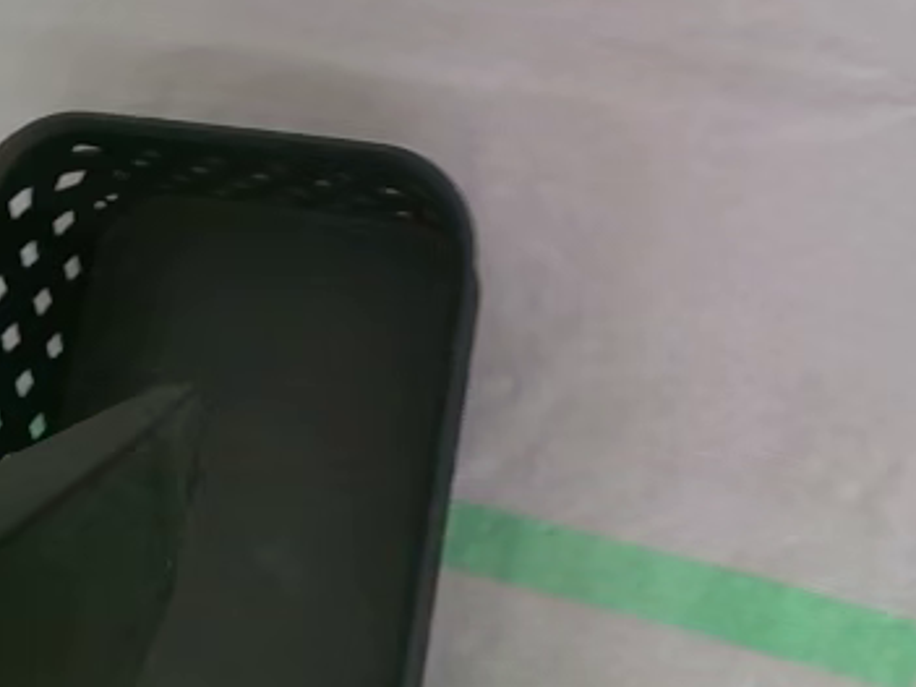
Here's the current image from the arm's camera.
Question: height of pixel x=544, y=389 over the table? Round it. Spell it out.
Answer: Zero centimetres

